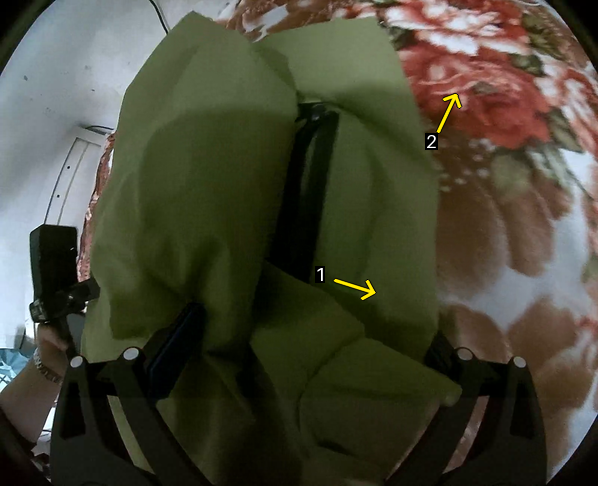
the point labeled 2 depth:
11 centimeters
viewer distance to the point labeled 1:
10 centimeters
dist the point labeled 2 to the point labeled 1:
15 centimeters
